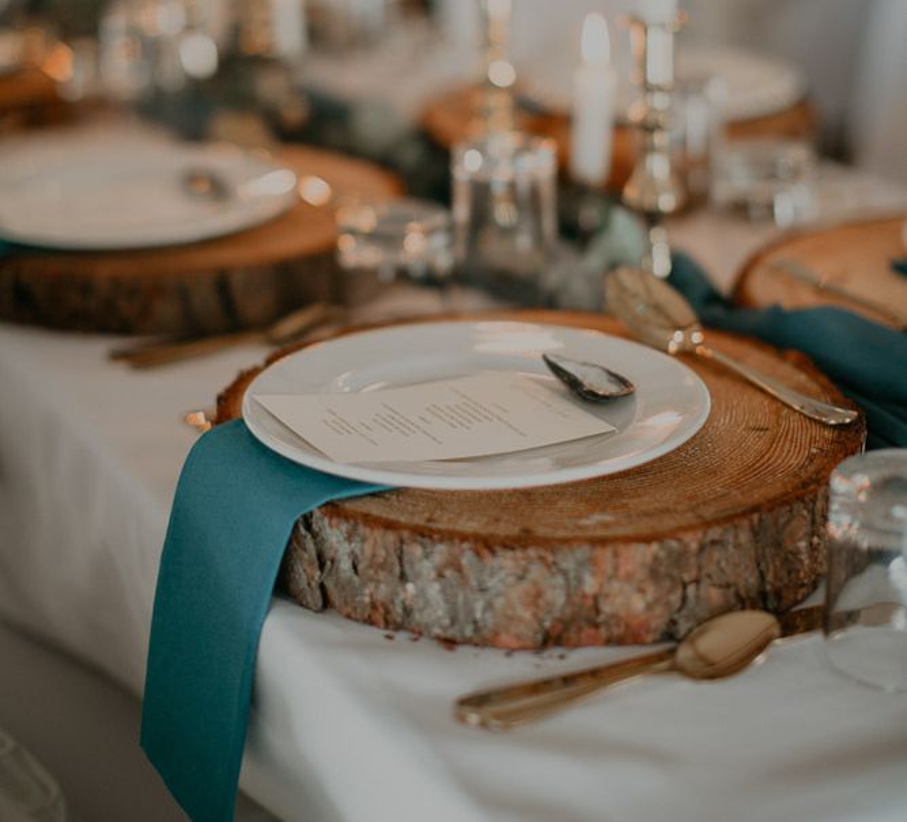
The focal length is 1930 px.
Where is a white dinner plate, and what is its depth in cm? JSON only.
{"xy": [471, 354], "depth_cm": 112.1}
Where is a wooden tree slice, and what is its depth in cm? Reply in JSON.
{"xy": [593, 530], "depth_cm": 92.3}
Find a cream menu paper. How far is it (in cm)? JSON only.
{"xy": [437, 418], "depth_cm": 100.9}
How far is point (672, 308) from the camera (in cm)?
114.6
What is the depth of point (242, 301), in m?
1.36
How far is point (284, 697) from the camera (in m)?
0.96
